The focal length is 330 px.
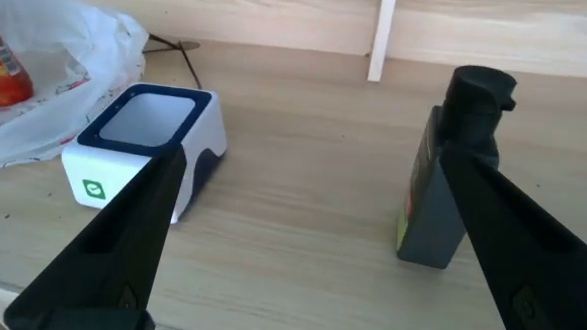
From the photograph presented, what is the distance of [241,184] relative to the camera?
31.4 cm

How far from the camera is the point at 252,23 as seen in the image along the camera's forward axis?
0.589 m

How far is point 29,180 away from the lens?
0.310 meters

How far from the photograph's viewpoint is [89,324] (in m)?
0.060

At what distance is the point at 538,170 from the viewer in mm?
335

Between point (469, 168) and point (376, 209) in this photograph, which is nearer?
point (469, 168)

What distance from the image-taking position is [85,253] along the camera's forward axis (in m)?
0.076

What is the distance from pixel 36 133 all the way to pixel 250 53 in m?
0.346

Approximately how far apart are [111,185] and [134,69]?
0.748ft

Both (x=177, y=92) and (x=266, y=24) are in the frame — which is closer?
(x=177, y=92)

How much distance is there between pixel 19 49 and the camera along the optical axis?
47.6cm

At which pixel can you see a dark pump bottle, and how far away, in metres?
(434, 213), 0.210 metres

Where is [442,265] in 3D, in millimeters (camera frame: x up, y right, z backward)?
(-74, 109, -242)

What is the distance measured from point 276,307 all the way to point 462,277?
136 millimetres

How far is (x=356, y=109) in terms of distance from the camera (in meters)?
0.425

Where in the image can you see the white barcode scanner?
(147, 151)

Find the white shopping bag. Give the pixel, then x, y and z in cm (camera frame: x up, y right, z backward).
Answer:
[60, 76], at (12.7, -33.4, -47.2)

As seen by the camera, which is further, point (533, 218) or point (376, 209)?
point (376, 209)

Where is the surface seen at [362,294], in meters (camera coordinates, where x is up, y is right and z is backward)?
(-0.090, 0.048, -0.231)

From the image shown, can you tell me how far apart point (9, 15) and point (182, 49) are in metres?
0.234
